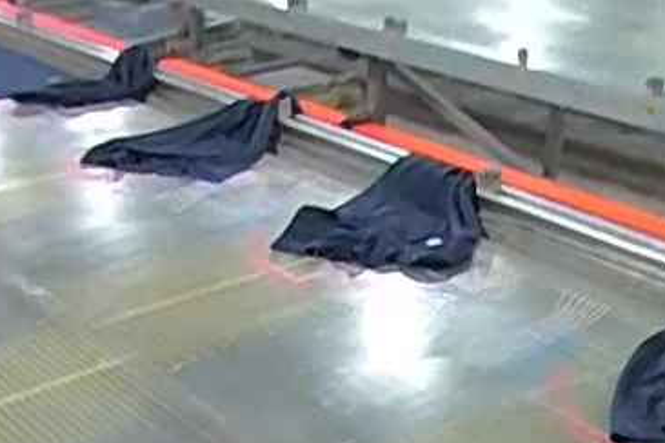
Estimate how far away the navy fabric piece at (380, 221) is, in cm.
146.8
